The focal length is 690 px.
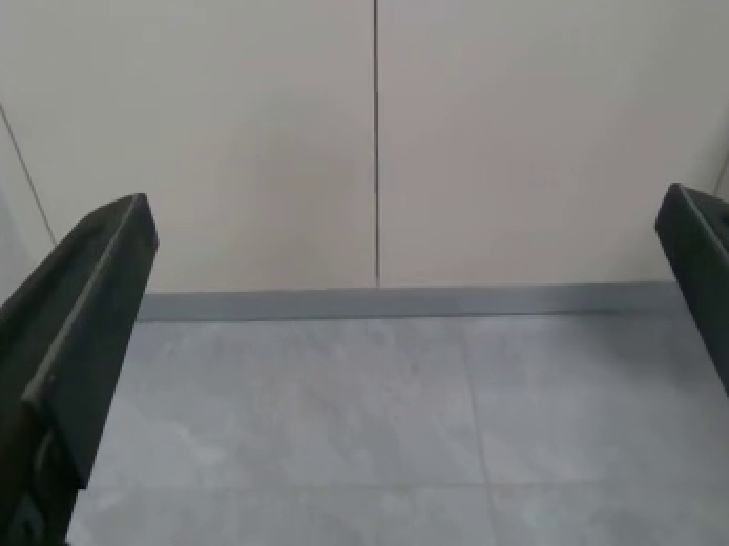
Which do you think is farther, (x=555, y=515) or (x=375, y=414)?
(x=375, y=414)

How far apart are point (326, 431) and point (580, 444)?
324 mm

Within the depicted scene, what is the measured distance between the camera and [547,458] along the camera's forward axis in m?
0.865

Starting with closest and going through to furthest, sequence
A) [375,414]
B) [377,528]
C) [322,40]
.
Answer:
[322,40] < [377,528] < [375,414]

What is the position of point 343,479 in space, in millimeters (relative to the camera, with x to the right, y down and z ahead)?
(-26, 251, 847)

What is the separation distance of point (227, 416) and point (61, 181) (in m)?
0.366

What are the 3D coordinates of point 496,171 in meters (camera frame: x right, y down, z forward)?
(0.154, -0.120, 0.804)

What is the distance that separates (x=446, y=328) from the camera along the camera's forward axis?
3.430 feet

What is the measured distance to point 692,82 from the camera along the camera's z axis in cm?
72.6

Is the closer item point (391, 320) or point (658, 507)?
point (658, 507)

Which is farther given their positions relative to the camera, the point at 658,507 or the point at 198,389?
the point at 198,389

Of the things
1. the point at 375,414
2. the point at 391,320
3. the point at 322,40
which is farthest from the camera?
the point at 391,320

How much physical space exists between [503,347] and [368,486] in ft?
0.985

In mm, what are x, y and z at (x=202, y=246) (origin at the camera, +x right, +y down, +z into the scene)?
(-207, -34, 877)

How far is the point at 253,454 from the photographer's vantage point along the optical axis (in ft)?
2.881

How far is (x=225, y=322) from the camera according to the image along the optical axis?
105.8cm

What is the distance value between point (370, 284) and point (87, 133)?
40.0 cm

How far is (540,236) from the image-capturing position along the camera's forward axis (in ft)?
2.871

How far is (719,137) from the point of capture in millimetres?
774

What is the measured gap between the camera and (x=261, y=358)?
100.6 centimetres

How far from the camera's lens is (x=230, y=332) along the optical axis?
1044 mm

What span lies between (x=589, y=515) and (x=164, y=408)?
1.817 ft

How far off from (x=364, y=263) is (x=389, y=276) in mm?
42
